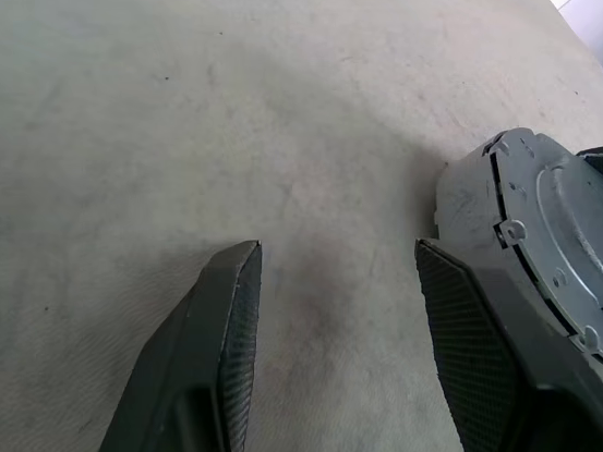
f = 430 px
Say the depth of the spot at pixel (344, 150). 14.8cm or so.
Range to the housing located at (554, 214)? I'd estimate 13.3cm.
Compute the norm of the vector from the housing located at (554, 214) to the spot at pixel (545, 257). Around 2.2cm, point to point.
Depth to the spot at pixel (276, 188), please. 12.4cm from the camera.
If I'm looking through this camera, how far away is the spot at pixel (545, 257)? It's 11.9cm away.
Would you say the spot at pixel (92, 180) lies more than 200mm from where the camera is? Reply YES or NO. NO
